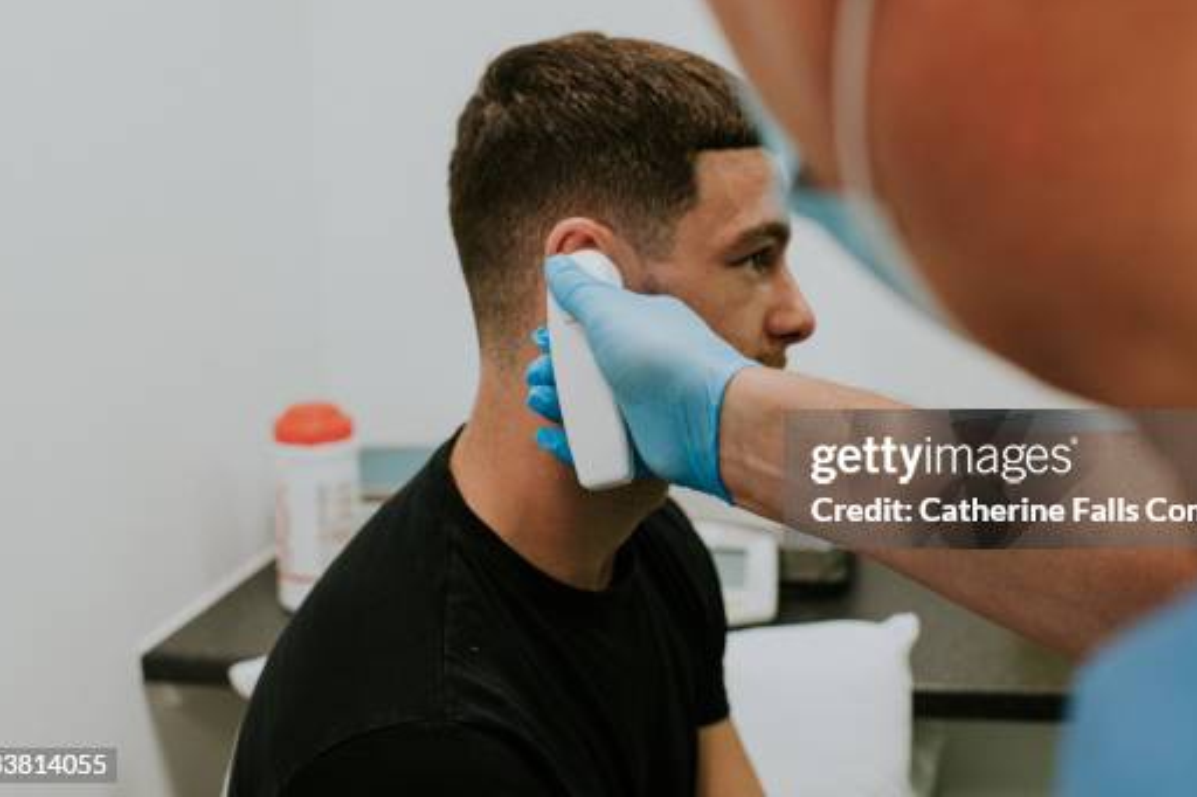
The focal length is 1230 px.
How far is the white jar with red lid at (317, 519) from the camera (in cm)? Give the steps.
Opposite edges: (293, 403), (296, 609)
True size ≈ 24.9 cm
Apparent size = √((296 − 293)² + (609 − 403)²) = 206 px
Depth = focal length × true size ÷ apparent size = 1230 × 24.9 ÷ 206 = 148.7 cm
